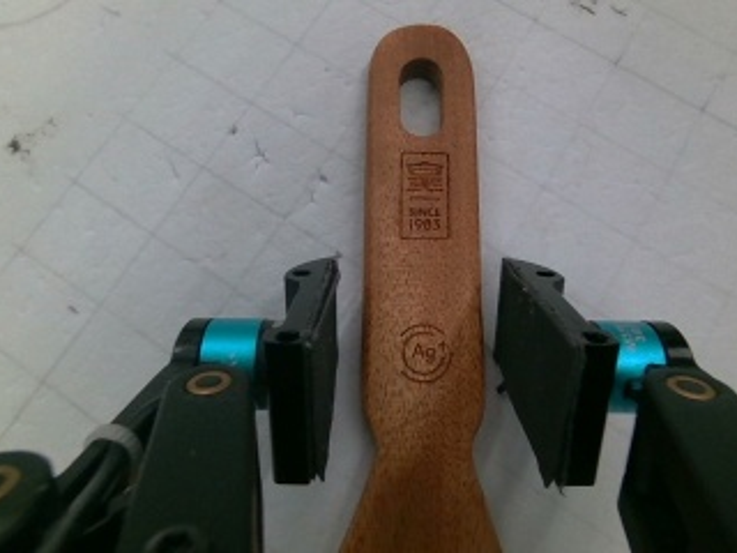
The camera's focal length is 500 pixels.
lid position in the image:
Lid not visible
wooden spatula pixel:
(424, 335)
